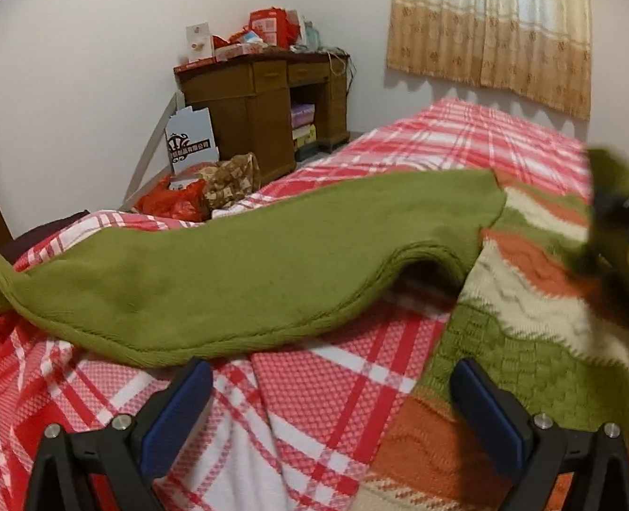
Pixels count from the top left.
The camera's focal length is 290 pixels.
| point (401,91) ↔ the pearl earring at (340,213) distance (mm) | pearl earring not found |
| dist point (403,454) to the white carton at (192,144) (mm) | 1629 |
| d(the brown wooden desk at (262,102), point (360,249)) (mm) | 1374 |
| small knitted sweater in view | yes |
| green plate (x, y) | green plate not found |
| the red-and-white plaid bed cover at (290,427) distance from viewpoint (mm) | 87 |
